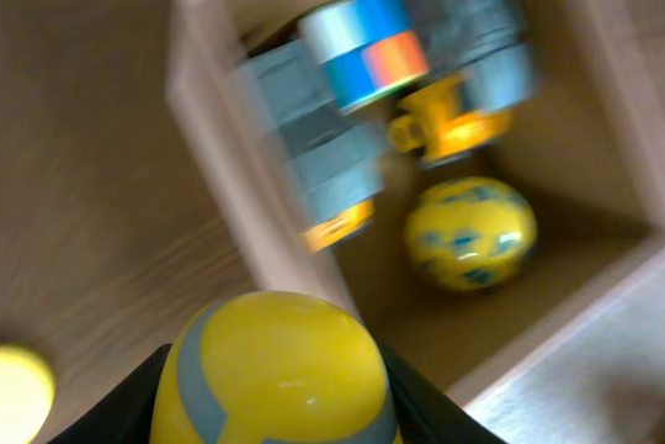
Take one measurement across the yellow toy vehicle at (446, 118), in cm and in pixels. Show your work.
True size ≈ 4.5 cm
Edges: (431, 84), (462, 152)
Size in the image = √((462 - 431)² + (152 - 84)²) = 75 px
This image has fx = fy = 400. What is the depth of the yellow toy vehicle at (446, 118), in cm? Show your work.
Distance from the camera = focal length × true size / size in the image = 400 × 4.5 / 75 = 24.0 cm
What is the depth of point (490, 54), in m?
0.206
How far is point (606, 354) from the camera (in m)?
0.320
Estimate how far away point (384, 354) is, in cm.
8.4
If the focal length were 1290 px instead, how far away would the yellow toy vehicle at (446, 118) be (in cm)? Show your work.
Distance from the camera = focal length × true size / size in the image = 1290 × 4.5 / 75 = 77.4 cm
